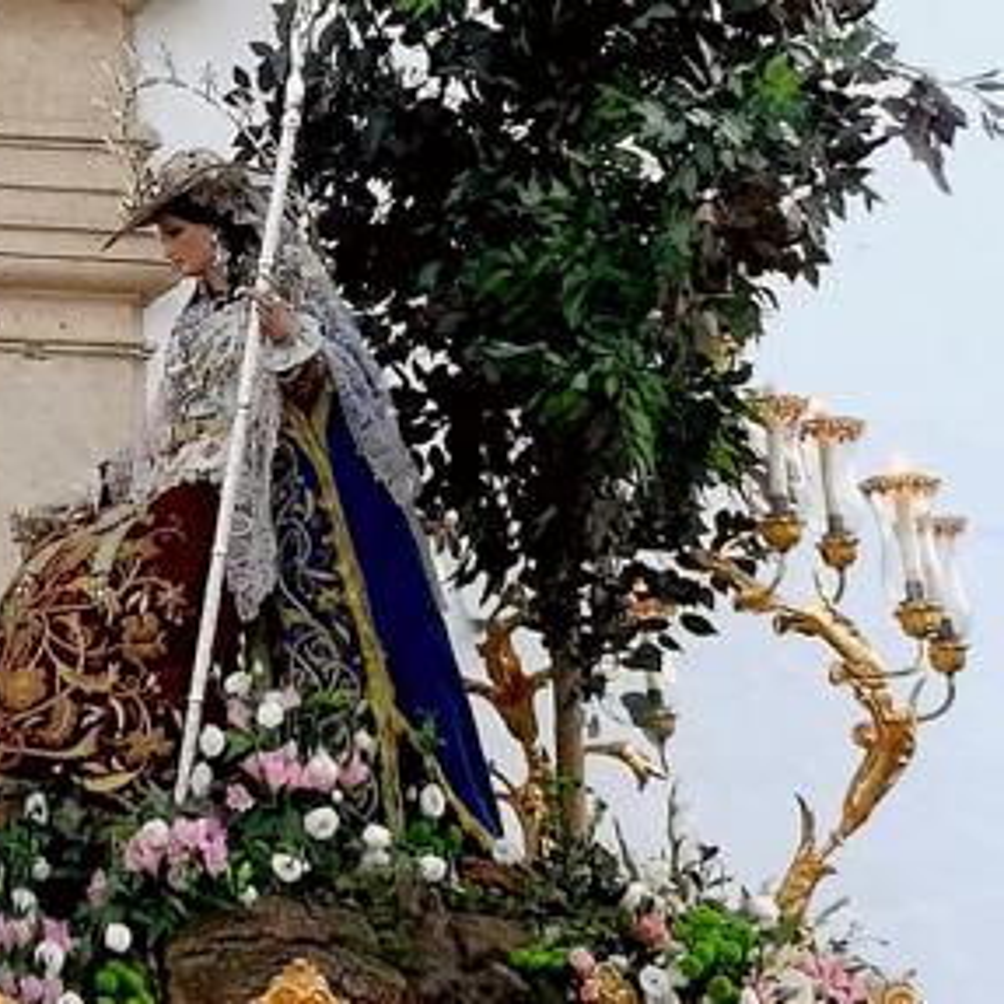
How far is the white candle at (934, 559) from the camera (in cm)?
741.4
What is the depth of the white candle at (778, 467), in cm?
758.6
